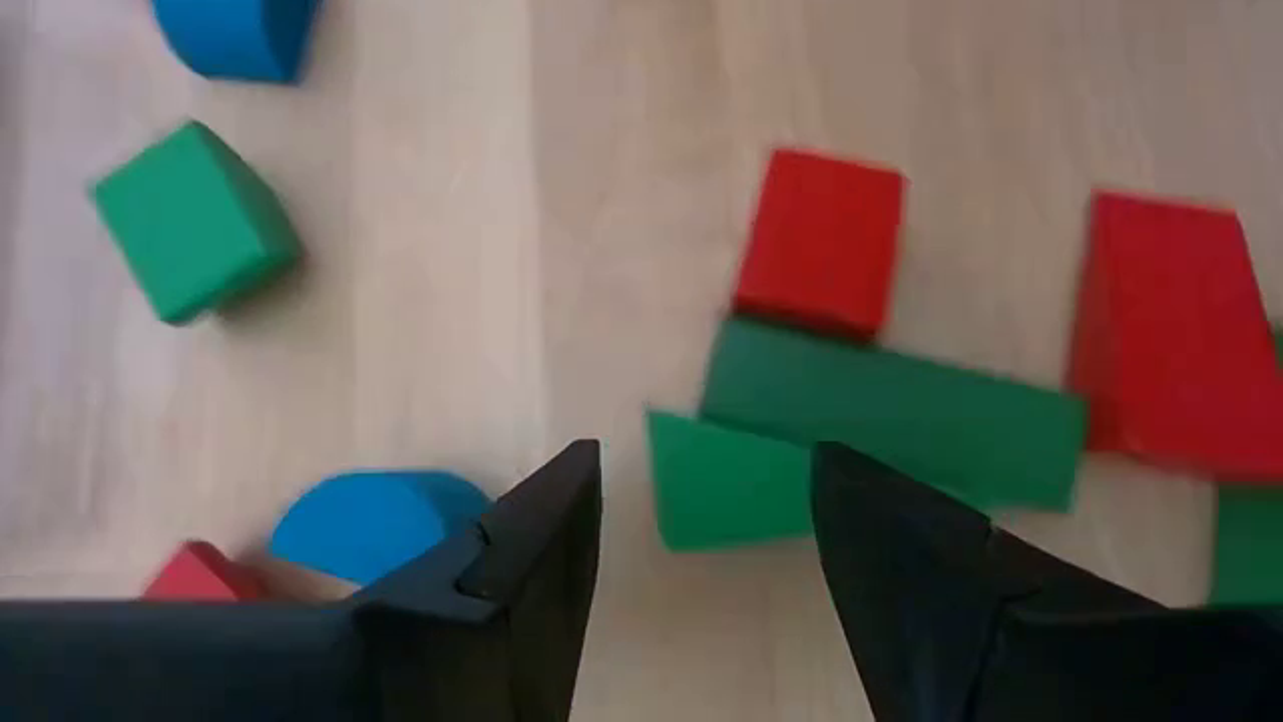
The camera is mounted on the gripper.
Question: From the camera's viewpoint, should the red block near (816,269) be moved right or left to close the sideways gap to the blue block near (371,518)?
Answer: left

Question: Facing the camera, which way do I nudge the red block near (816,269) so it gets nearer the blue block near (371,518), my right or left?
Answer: right

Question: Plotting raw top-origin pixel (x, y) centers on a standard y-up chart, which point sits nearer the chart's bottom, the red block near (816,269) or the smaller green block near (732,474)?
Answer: the red block

